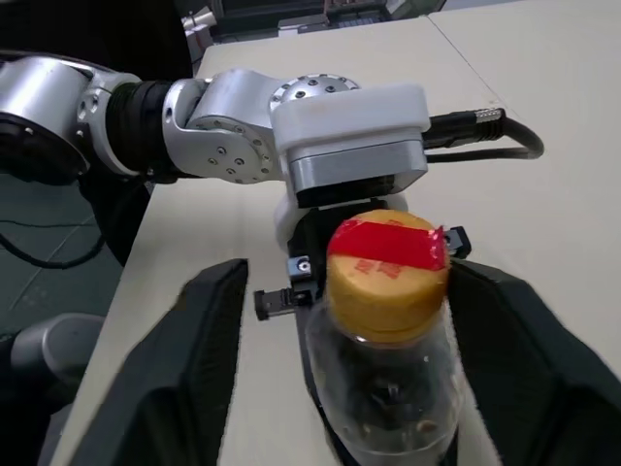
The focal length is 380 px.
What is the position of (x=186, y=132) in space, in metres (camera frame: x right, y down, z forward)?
(-0.068, -0.059, 0.222)

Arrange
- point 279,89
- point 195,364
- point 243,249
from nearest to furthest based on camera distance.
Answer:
point 195,364 < point 279,89 < point 243,249

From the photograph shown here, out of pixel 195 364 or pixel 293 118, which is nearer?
pixel 195 364

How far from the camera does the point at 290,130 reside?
12.6cm

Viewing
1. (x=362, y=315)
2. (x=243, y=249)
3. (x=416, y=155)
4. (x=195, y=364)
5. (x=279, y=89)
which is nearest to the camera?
(x=195, y=364)

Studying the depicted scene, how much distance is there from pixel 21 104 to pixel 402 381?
25.6 centimetres

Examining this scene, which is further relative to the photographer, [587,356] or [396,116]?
[396,116]

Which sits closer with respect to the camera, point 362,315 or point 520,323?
point 520,323

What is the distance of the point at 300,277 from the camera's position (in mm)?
149

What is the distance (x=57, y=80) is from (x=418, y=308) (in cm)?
26.2

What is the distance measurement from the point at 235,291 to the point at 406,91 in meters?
0.089

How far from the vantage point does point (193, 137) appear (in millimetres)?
223

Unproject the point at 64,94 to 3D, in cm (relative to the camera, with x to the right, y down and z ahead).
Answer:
(-15.1, -8.8, 23.8)

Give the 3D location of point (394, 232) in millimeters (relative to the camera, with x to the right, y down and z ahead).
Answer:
(23, 0, 98)

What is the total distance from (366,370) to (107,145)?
0.219 m

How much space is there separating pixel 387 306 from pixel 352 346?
2.5 centimetres

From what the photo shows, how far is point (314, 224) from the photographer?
0.503 feet

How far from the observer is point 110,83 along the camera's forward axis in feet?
0.789

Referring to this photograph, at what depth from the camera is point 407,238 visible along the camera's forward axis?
0.317ft

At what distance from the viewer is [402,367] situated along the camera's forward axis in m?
0.107

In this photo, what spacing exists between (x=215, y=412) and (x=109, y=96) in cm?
23.2

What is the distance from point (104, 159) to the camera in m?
0.250

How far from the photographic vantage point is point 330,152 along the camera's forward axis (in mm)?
127
